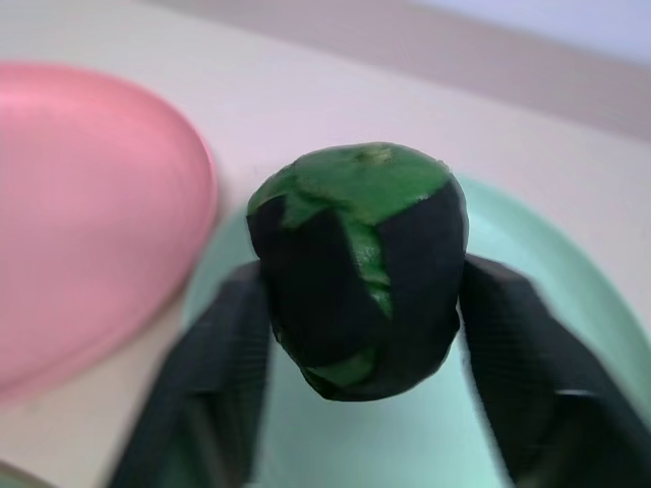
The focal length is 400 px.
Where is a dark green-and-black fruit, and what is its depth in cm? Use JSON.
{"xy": [358, 228], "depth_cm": 7.3}
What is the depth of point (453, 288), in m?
0.084
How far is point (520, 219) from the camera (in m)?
0.228
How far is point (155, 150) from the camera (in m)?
0.222
